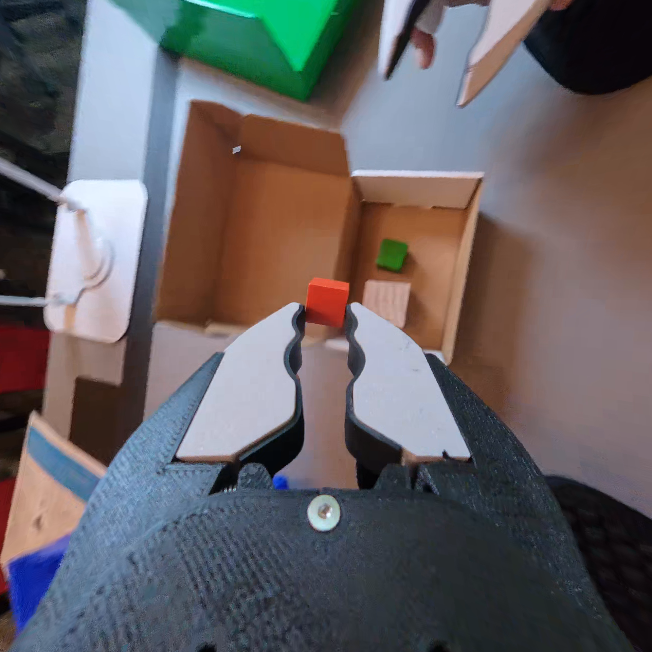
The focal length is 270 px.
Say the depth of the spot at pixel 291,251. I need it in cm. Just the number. 23.9
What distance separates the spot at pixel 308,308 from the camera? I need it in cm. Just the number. 13.7
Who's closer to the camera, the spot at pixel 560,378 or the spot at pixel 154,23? spot at pixel 560,378
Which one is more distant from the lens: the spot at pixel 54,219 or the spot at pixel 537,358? spot at pixel 54,219
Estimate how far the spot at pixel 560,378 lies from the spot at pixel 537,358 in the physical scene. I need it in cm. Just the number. 2.5
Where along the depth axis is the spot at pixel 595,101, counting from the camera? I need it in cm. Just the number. 23.7
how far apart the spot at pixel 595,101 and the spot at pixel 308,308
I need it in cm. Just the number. 32.2
